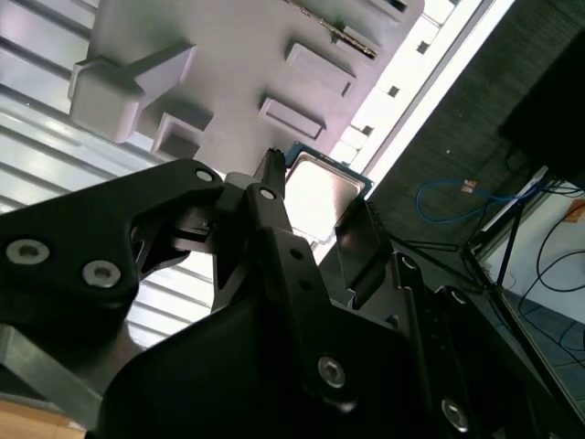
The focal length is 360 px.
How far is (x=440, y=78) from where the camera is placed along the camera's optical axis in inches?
11.97

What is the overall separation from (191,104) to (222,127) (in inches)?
1.27

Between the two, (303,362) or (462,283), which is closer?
(303,362)

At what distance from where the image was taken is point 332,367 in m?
0.065

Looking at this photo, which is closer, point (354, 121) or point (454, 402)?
point (454, 402)

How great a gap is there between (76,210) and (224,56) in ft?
0.823

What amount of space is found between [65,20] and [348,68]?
22.9 cm

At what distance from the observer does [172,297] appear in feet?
1.459

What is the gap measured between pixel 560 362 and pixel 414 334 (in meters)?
2.252

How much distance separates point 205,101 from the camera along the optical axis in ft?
1.016

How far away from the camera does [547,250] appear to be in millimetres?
1285

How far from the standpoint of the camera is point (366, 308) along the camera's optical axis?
0.116 m

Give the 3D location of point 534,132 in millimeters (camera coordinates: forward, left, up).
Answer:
(1186, -804, 283)

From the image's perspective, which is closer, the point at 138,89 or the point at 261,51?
the point at 138,89

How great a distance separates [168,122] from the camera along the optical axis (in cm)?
28.1

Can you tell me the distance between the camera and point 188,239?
0.111 meters

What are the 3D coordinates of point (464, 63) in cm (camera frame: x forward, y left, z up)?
(29.9, -14.4, 12.8)

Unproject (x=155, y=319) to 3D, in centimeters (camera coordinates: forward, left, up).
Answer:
(46.4, 17.5, -13.2)

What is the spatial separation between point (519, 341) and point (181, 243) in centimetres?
114.9

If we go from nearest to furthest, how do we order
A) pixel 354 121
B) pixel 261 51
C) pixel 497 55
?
pixel 261 51
pixel 354 121
pixel 497 55

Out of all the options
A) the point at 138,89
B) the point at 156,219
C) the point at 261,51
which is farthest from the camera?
the point at 261,51

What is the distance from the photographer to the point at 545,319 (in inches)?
63.27

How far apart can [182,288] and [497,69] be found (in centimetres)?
113.5
